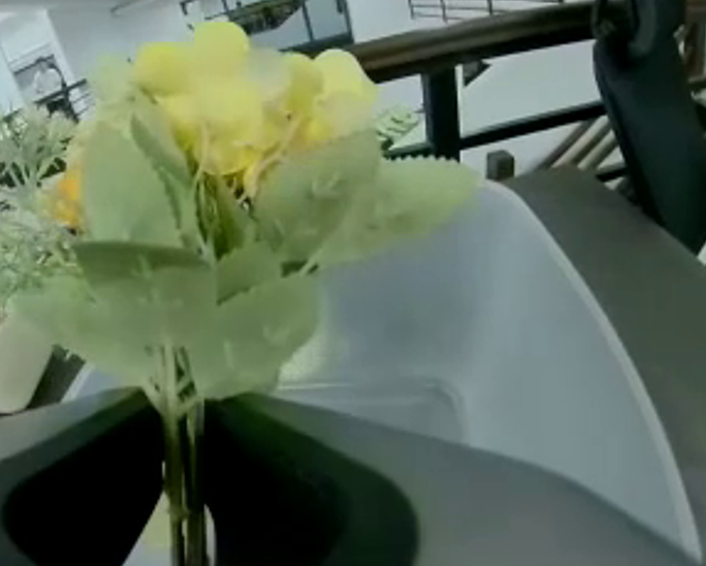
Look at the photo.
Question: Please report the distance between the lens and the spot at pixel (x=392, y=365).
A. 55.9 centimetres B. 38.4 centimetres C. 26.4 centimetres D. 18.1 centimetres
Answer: B

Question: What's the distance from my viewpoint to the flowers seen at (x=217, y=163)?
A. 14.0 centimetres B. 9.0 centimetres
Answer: B

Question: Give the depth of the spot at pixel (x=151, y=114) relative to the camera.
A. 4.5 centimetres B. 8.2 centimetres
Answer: B

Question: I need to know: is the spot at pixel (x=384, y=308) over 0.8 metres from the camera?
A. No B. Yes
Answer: A

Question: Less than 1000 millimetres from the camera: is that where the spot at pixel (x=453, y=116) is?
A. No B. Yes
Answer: B

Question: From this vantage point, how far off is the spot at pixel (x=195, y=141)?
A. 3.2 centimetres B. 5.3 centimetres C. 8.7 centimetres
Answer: C

